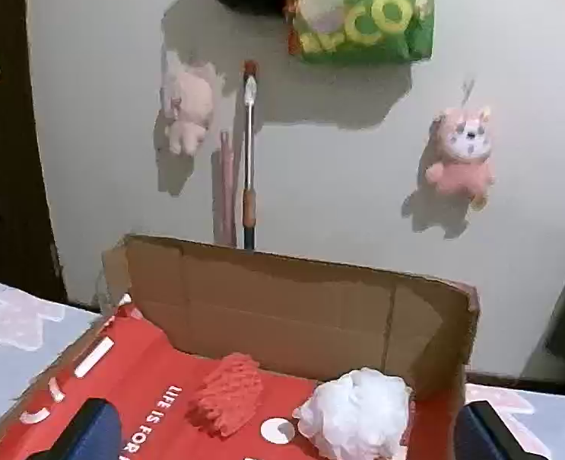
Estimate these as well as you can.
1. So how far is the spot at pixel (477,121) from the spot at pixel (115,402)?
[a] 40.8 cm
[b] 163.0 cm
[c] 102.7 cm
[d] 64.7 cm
[c] 102.7 cm
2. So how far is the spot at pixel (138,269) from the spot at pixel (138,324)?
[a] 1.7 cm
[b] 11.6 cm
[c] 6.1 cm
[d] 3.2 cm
[c] 6.1 cm
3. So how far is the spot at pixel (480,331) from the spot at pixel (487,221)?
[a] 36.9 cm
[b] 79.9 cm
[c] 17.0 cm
[a] 36.9 cm
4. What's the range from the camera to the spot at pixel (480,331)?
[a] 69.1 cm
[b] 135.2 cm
[b] 135.2 cm
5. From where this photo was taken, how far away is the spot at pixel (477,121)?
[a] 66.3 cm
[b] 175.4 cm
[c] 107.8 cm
[c] 107.8 cm
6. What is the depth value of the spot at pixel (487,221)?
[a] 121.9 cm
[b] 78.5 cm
[a] 121.9 cm
